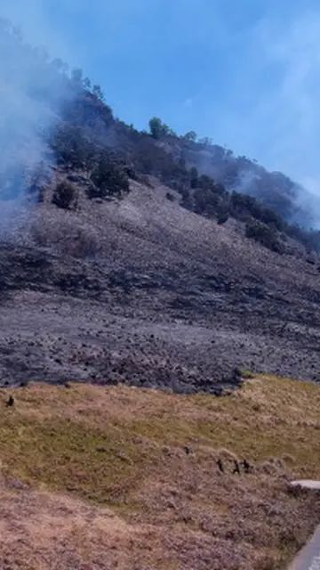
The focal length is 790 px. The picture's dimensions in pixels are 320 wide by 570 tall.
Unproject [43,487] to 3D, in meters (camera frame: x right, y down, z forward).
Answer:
(-3.44, 5.94, 23.28)

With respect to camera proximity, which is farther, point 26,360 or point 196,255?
point 196,255

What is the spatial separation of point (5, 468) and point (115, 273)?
32709 millimetres

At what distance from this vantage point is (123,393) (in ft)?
114

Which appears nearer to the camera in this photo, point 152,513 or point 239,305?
point 152,513

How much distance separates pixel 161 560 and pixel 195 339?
2891 centimetres

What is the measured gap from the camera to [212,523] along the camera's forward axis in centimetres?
2256

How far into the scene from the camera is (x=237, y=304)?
2350 inches

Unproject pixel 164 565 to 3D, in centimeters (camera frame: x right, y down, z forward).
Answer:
(12, 664, 1881)

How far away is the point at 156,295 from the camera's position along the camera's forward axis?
5553 centimetres

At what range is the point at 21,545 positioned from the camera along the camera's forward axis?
18.1m

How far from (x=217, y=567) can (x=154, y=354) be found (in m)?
23.9

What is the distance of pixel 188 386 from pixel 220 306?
1912 centimetres

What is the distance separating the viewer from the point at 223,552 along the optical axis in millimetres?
20141

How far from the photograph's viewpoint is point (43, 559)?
17672 mm

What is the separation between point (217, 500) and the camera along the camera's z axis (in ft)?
82.4

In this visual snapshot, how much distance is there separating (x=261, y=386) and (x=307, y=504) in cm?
1657

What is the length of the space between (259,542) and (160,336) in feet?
81.4

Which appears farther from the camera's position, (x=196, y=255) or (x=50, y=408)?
(x=196, y=255)

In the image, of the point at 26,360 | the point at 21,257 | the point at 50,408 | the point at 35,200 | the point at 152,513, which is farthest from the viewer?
the point at 35,200

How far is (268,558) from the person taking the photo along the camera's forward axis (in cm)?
2028

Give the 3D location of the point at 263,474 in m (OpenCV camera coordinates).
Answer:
(3.82, 6.96, 29.19)

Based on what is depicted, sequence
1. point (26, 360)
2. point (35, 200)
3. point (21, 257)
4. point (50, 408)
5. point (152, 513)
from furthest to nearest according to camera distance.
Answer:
point (35, 200) → point (21, 257) → point (26, 360) → point (50, 408) → point (152, 513)
